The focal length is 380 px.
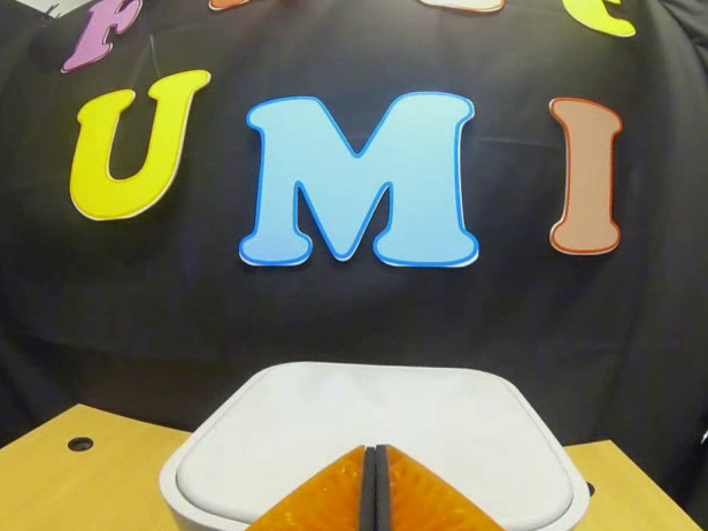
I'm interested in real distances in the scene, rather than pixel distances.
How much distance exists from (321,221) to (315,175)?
7.2 centimetres

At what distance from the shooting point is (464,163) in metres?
0.47

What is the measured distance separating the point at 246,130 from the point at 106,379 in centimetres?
57.8

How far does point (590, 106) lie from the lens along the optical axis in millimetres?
448

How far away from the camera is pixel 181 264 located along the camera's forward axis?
0.52m

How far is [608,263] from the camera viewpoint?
486 millimetres

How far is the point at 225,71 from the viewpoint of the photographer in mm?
501

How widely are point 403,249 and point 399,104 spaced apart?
238 mm

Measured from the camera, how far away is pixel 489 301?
1.620ft

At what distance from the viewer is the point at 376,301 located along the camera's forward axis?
19.53 inches

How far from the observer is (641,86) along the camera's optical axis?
1.434 feet

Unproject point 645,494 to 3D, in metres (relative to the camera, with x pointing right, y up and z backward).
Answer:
(0.443, -0.384, -0.308)

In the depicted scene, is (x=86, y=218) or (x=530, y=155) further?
(x=86, y=218)

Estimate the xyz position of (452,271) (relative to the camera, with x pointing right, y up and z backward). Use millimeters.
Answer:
(134, -9, -486)

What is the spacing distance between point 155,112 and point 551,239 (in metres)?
0.68

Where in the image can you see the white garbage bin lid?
(371, 425)

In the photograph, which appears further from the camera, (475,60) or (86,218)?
(86,218)

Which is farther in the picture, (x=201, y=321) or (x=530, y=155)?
(x=201, y=321)

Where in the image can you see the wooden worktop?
[27,518]
